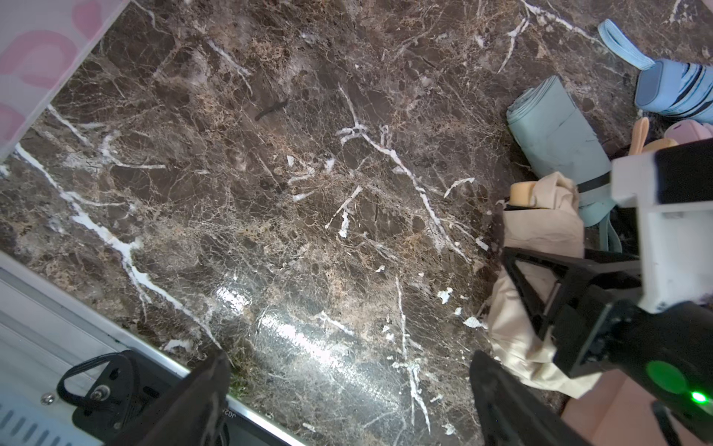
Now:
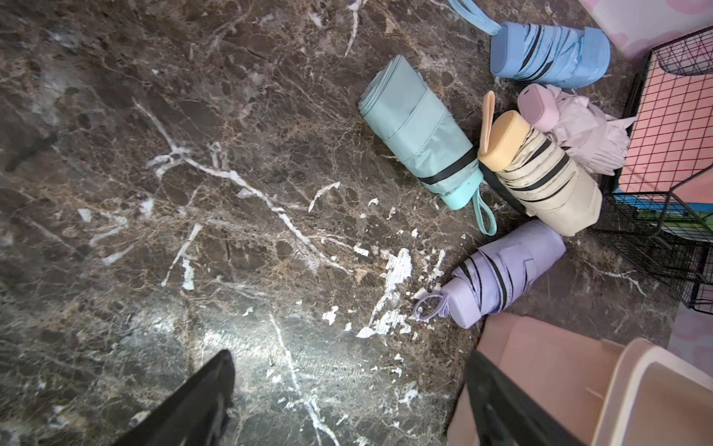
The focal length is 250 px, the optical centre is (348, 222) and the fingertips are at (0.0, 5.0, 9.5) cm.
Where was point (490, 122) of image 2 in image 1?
[640, 148]
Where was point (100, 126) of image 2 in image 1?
[314, 99]
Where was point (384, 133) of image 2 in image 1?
[528, 141]
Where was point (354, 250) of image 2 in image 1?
[476, 242]
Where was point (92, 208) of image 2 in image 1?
[295, 156]
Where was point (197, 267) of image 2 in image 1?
[351, 220]
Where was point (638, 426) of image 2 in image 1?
out of view
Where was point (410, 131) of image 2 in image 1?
[554, 143]
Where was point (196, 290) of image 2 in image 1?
[347, 238]
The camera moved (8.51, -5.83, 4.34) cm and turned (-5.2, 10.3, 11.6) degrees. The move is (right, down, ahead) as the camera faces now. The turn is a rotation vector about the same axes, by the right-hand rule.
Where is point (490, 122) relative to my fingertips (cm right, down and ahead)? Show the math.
In image 1: (640, 148)
Lens distortion: small
With the camera's turn undone = (640, 148) rotated by (5.2, -10.3, -11.6) degrees = (541, 90)
Shift in x = 541 - 490 = 51 px
Pixels from centre = 541 - 348 = 193 px
Depth = (focal length * move right - pixels from centre * move ahead) / shift = (250 * 8.51 - 193 * 4.34) / 51 = (2127.5 - 837.62) / 51 = 1289.88 / 51 = 25.3 cm
Right of the camera: about 14.5 cm
Down from the camera: about -9.6 cm
Offset = (right, down, depth) - fingertips = (14.5, -9.6, 25.3) - (0.0, 5.0, 9.5) = (14.5, -14.6, 15.8) cm
If I closed now, would that point be between the fingertips? no
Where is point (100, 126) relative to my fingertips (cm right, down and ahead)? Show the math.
In image 1: (314, 99)
Lens distortion: small
With the camera's turn undone = (314, 99) rotated by (5.2, -10.3, -11.6) degrees = (234, 77)
Shift in x = 234 - 100 = 134 px
Pixels from centre = 234 - 348 = -114 px
Depth = (focal length * move right - pixels from centre * move ahead) / shift = (250 * 8.51 - (-114) * 4.34) / 134 = (2127.5 - (-494.76)) / 134 = 2622.26 / 134 = 19.6 cm
Right of the camera: about -19.5 cm
Down from the camera: about -7.1 cm
Offset = (right, down, depth) - fingertips = (-19.5, -7.1, 19.6) - (0.0, 5.0, 9.5) = (-19.5, -12.1, 10.1) cm
If I closed now, would that point be between the fingertips? no
